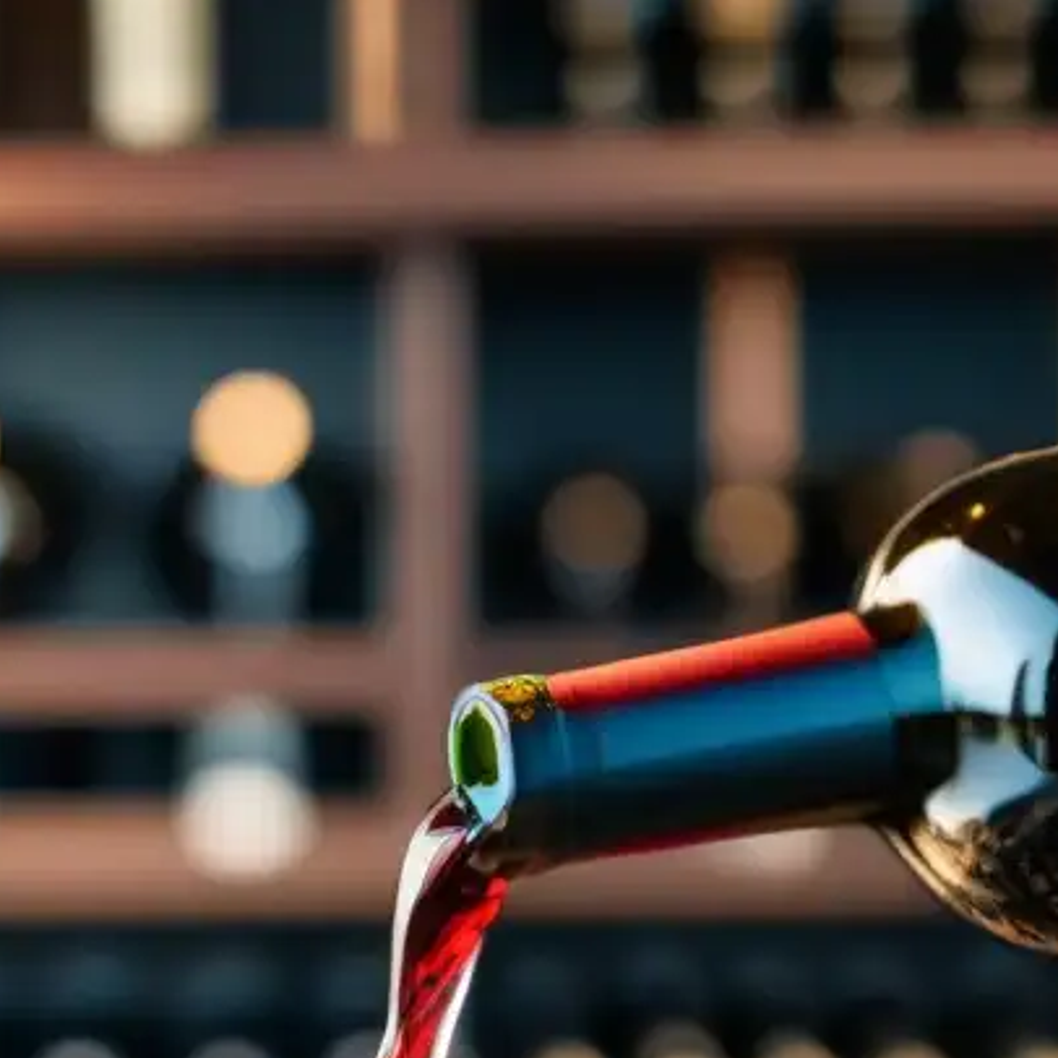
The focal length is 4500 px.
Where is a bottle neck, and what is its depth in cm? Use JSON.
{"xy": [699, 741], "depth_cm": 75.5}
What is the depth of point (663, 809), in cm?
75.2
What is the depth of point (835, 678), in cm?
78.9
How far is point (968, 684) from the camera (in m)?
0.806
